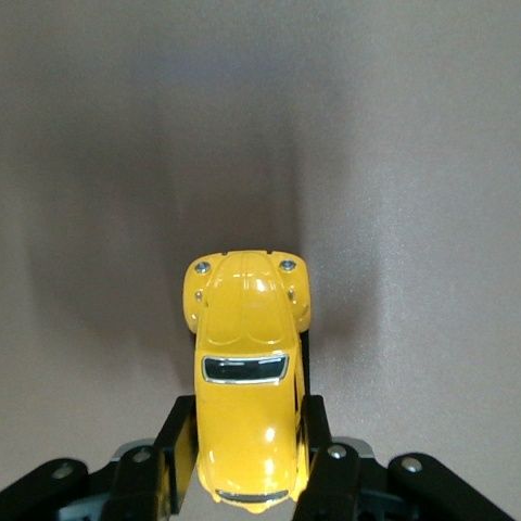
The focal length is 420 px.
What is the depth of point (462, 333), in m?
0.169
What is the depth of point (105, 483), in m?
0.110
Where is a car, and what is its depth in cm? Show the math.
Location: (245, 375)
Opposite edges: (194, 382), (304, 382)
Size in the image = 304 - 194 = 110 px
Actual size ≈ 3.8 cm
Distance = focal length · actual size / size in the image = 420 · 3.8 / 110 = 14.5 cm
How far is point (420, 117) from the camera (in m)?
0.156
